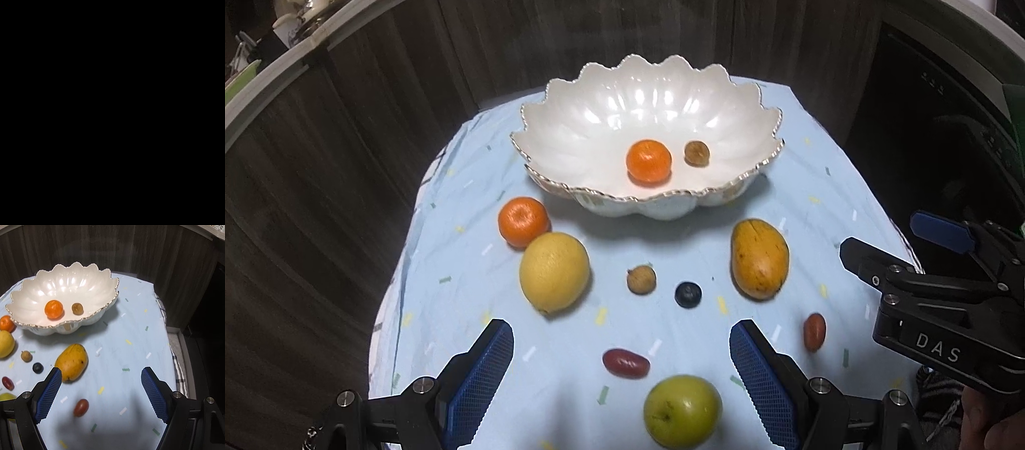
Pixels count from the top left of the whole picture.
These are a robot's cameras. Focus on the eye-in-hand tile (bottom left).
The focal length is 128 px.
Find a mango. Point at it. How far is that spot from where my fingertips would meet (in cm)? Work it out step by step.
Where the fingertips would meet: pixel (102, 369), depth ≈ 12.9 cm
Mango: pixel (72, 362), depth ≈ 19.3 cm
Ahead = object depth − fingertip depth = 19.3 − 12.9 = 6.4 cm
Right of the fingertips ≈ -4.7 cm
Down from the fingertips ≈ 0.8 cm
Straight-line distance = √(ahead² + right² + down²) = √(6.4² + (-4.7)² + 0.8²) = 8.0 cm
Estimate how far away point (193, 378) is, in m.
0.588
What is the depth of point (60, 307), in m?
0.278
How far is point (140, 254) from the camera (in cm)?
48.7
